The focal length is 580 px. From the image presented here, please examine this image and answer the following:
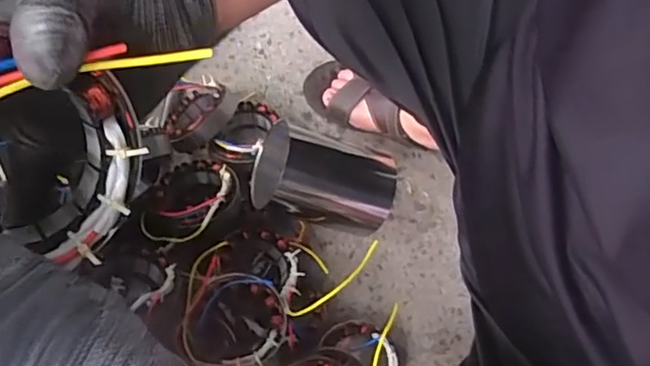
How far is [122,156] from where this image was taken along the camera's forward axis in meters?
0.265

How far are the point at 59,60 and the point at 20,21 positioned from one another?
2.1 centimetres

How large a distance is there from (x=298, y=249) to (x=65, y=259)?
52.6 centimetres

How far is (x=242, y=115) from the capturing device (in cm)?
88.4

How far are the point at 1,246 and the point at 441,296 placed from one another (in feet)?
2.302

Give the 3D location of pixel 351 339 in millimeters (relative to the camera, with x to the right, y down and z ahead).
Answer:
(36, 212, 780)

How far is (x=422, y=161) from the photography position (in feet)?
2.956

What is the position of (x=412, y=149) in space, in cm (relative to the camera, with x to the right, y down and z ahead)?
(13.3, -5.1, 89.9)

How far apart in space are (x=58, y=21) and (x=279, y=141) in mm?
581

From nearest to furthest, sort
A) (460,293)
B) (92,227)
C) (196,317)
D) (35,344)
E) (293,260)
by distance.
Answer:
(35,344), (92,227), (196,317), (293,260), (460,293)

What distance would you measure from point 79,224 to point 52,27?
0.303ft

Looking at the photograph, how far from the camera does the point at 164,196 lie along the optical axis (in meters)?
0.788

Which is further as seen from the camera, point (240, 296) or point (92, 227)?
point (240, 296)

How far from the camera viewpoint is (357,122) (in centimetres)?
88.4

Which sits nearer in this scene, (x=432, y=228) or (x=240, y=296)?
(x=240, y=296)

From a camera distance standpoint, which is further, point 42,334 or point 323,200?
point 323,200

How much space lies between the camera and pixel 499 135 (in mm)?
413

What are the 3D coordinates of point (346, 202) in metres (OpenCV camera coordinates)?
(0.029, 0.027, 0.780)

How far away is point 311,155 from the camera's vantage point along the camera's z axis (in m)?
0.758

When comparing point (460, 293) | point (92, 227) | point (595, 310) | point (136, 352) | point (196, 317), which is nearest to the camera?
point (136, 352)

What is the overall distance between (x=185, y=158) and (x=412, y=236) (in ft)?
1.138

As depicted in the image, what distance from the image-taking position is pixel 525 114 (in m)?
0.369

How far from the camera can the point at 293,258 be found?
0.758 metres
